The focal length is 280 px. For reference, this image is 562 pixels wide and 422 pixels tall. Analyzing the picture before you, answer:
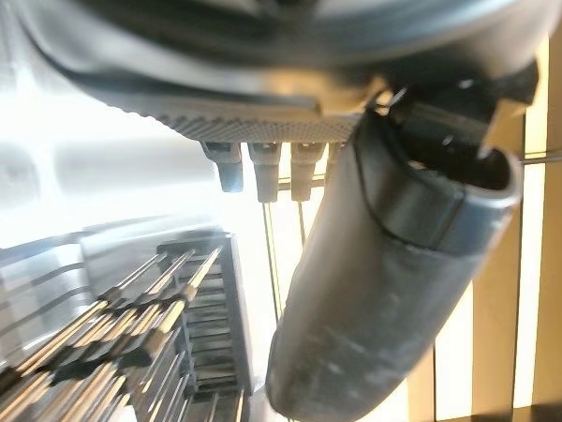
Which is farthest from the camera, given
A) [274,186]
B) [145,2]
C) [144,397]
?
[144,397]

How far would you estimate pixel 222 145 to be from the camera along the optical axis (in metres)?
0.116

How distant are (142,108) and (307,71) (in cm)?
3.7

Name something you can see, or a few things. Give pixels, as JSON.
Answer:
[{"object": "tines", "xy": [126, 340]}]

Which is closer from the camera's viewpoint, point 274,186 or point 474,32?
point 474,32

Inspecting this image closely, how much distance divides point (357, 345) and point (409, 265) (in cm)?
2.2

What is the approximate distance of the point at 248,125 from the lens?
0.257 ft

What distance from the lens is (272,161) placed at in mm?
126

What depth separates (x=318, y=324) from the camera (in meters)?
0.062

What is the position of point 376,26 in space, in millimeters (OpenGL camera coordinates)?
(15, 28, -44)

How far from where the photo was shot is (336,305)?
0.190 ft

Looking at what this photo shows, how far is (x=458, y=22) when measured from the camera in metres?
0.042

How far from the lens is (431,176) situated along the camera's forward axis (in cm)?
4.4

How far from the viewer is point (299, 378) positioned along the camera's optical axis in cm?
7.0

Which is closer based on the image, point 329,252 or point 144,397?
point 329,252

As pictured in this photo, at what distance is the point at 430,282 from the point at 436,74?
0.120ft

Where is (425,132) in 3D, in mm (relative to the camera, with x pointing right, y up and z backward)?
(27, 14, -52)

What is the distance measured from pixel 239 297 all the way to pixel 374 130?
315mm
